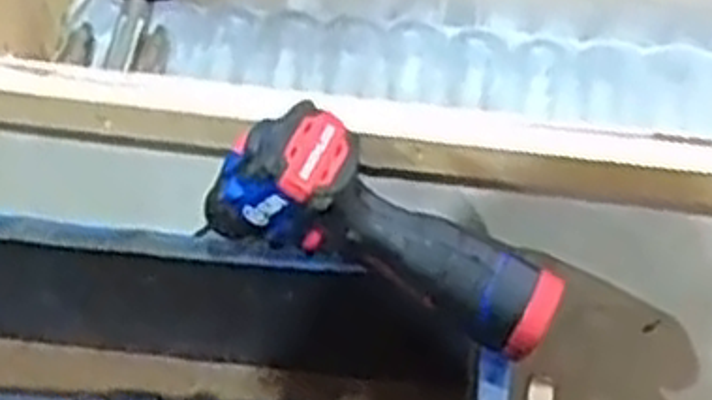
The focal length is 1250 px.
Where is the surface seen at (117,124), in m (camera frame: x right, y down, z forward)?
(-0.146, -0.046, 0.768)

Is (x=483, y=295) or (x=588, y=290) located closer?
(x=483, y=295)

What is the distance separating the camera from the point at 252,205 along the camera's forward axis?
0.704 metres

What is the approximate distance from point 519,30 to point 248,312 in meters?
0.668

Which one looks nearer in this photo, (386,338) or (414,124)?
(414,124)

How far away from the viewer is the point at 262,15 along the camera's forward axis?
1409 millimetres

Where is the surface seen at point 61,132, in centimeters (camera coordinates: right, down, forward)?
(-18.5, -4.2, 78.6)

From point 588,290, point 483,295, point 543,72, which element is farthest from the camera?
point 543,72

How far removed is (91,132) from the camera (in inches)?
30.54

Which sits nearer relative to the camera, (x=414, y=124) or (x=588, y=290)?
(x=414, y=124)

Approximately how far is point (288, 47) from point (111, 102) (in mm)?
627

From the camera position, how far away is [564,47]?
4.575 feet

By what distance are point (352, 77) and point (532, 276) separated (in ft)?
2.226

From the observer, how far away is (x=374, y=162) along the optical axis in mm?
751

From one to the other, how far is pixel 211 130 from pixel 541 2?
0.729 metres

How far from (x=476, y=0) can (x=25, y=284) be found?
0.713 metres

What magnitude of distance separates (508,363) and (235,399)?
0.246 metres

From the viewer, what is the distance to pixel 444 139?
0.732m

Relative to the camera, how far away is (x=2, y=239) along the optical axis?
2.589ft

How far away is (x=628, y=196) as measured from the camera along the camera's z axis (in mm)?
762

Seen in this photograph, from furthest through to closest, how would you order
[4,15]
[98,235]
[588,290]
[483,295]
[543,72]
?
[543,72] → [4,15] → [588,290] → [98,235] → [483,295]

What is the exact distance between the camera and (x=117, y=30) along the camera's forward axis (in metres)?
1.382

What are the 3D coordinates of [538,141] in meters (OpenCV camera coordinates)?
(0.106, -0.034, 0.729)
